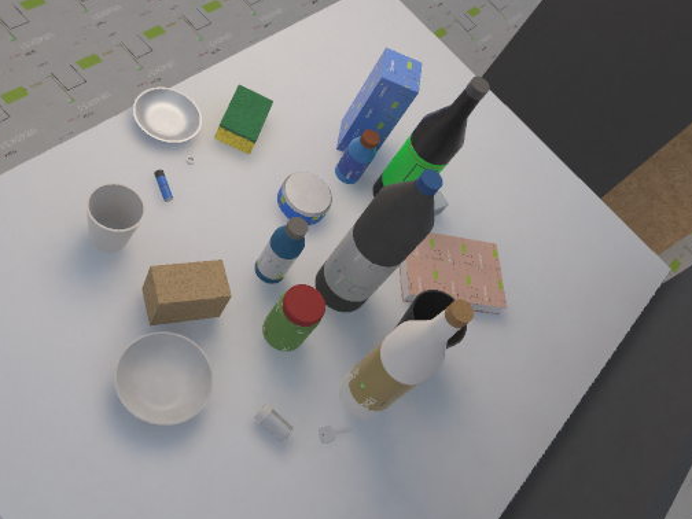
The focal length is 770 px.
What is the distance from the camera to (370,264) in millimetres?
1074

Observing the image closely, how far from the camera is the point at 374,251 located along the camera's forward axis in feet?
3.448

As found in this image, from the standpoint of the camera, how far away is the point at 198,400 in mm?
1027

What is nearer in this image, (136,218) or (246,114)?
(136,218)

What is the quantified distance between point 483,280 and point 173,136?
561 mm

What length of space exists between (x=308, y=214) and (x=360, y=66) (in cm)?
40.0

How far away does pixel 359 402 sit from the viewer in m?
1.087

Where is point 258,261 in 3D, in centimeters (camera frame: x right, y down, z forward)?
(-13.0, 0.3, 115.7)

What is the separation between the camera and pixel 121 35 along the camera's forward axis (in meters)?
2.467

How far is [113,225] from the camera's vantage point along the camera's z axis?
43.92 inches

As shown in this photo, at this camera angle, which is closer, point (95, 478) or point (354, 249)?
point (95, 478)

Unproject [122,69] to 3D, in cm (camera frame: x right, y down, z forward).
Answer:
(-69.0, -58.8, 240.5)

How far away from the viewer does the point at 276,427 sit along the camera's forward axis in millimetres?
1044

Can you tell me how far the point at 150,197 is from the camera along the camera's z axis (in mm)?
1166

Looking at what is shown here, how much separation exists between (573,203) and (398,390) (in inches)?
27.08

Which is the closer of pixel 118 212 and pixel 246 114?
pixel 118 212

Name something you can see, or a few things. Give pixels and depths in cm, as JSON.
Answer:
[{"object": "can", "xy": [304, 197], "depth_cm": 123.1}, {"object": "sponge", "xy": [243, 120], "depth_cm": 125.2}, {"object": "bottle", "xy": [401, 361], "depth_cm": 97.1}, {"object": "box", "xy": [186, 291], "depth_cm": 103.6}]

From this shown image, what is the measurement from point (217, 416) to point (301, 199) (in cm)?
37.1
